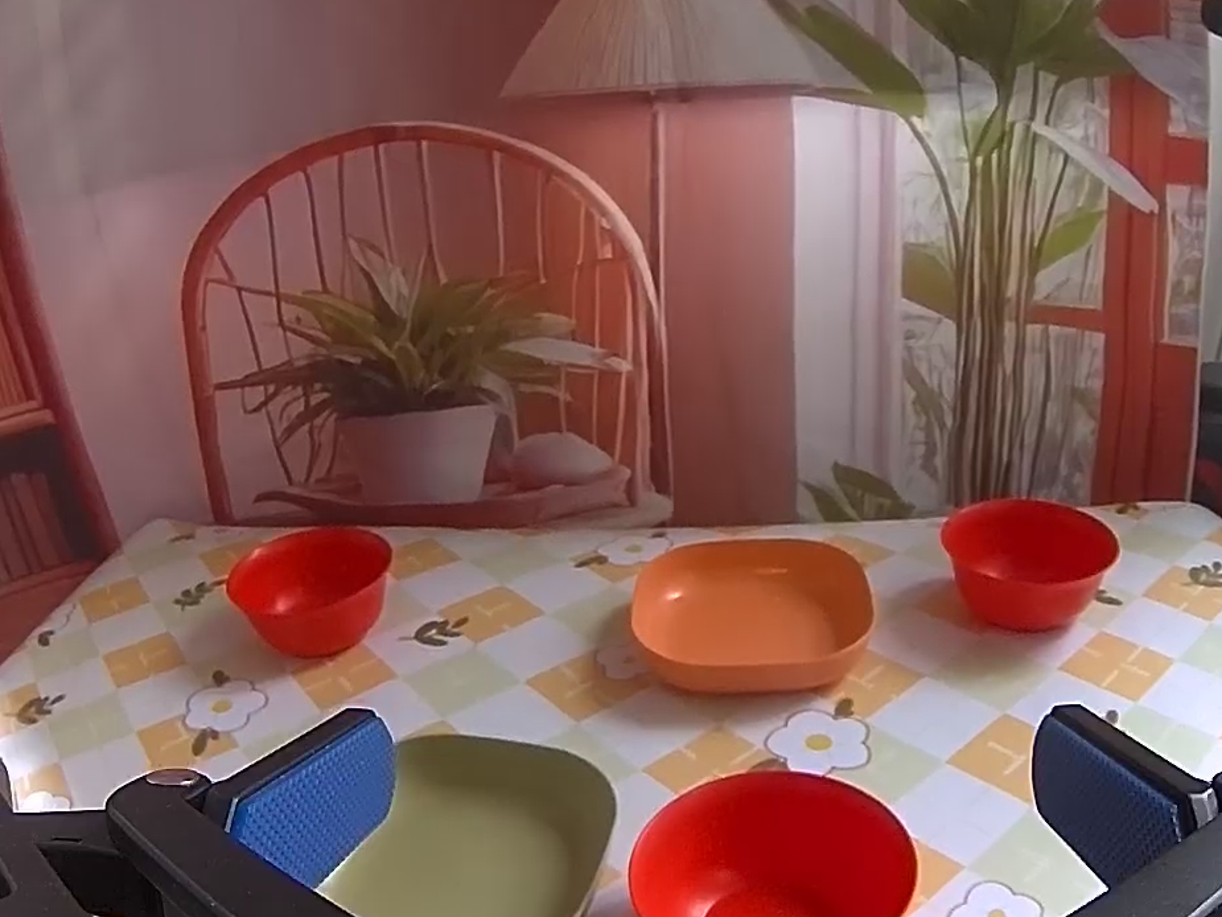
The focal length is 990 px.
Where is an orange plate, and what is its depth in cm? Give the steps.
Position in the image: (732, 612)
Edge pixels: (632, 616), (873, 616)
Apparent size = 873 - 632 = 241 px
Physical size: about 15.1 cm
Distance = focal length * physical size / apparent size = 990 * 15.1 / 241 = 62.0 cm
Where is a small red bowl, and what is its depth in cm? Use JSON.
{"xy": [1056, 552], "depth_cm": 65.4}
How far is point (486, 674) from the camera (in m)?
0.598
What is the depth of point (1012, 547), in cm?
66.7
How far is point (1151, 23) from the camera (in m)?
0.744
